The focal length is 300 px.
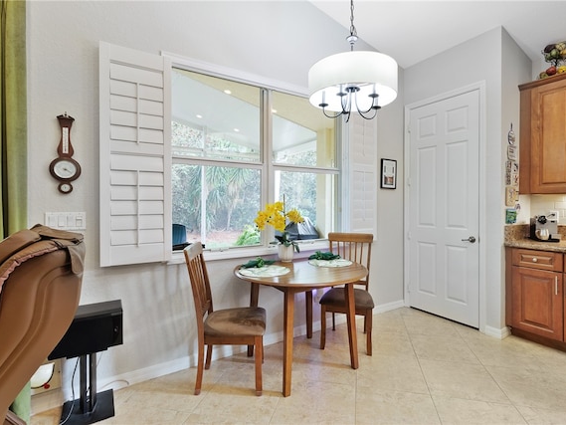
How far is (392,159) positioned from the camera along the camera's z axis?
343cm

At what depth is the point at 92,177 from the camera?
1979mm

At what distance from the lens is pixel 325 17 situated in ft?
9.64

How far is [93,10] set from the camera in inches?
77.3

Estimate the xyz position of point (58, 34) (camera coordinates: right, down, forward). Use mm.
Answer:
(-1371, -1089, 1872)

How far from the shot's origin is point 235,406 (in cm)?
183

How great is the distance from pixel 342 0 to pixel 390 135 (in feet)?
4.75

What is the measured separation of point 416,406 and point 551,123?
2.77 metres

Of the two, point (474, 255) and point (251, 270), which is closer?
point (251, 270)

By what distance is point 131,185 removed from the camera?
6.69ft

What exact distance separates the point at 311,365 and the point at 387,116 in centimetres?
271

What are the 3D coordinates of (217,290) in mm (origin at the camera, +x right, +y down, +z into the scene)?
(-527, 628, 2429)

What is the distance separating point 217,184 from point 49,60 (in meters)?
1.30

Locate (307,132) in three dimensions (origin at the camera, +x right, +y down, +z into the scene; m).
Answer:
(0.26, -0.82, 3.05)

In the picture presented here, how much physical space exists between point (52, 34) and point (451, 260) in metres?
3.74

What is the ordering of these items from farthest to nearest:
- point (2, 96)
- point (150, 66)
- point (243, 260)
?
point (243, 260), point (150, 66), point (2, 96)

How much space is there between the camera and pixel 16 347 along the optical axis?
2.61ft

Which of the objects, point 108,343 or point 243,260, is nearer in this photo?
point 108,343

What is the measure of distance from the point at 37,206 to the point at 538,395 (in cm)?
333

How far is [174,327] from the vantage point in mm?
2260

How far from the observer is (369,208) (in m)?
3.23

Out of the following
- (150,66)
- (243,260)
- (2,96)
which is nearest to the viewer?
(2,96)
